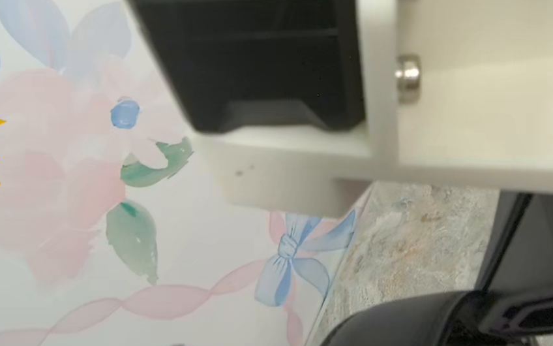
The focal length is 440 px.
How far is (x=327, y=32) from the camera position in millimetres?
56

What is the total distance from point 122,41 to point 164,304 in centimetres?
26.9

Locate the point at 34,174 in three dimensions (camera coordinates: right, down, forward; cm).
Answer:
(-22.0, -0.3, 45.6)

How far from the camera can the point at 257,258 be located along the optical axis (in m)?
0.577

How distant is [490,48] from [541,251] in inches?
2.00

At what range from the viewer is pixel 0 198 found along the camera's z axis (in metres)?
0.447

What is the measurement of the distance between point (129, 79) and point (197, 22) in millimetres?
453

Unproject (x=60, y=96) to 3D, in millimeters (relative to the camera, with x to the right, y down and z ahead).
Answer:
(-203, -72, 458)

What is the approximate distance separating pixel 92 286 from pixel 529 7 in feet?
1.639

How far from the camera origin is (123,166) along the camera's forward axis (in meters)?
0.492

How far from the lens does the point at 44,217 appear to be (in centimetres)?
46.5

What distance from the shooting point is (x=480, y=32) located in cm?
6.0

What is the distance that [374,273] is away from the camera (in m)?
0.558

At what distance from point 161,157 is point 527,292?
1.471 feet

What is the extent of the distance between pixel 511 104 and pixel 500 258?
7.4 cm

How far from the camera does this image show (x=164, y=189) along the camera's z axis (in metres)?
0.514

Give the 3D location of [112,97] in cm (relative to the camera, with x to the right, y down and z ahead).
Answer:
(-16.3, -7.6, 47.9)

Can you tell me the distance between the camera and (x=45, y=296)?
0.473 m
